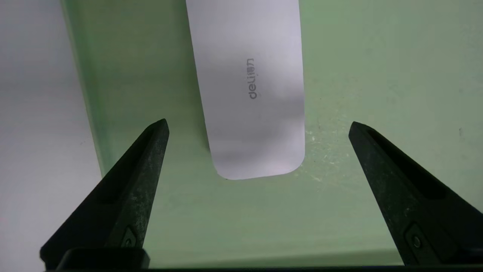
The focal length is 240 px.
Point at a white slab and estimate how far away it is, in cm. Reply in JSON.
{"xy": [253, 105], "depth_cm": 14.3}
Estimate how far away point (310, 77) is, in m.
0.170
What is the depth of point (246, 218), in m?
0.200
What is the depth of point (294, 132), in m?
0.151
